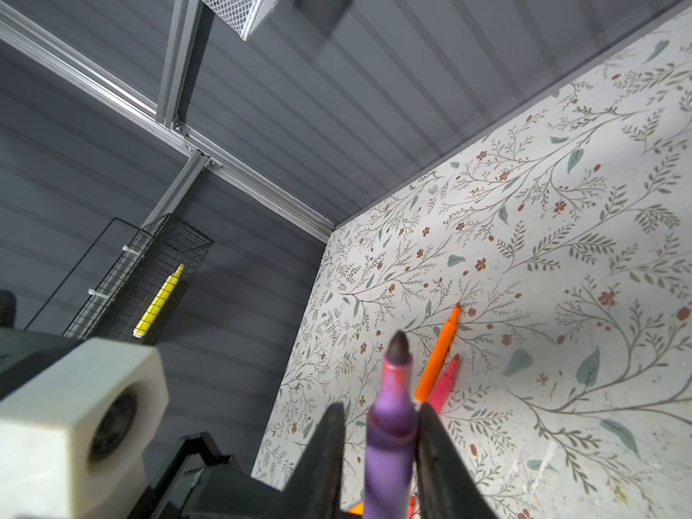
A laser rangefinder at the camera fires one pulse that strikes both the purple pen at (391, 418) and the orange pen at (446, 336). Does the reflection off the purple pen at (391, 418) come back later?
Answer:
No.
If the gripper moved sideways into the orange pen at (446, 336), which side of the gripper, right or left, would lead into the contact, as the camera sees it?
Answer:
Right.
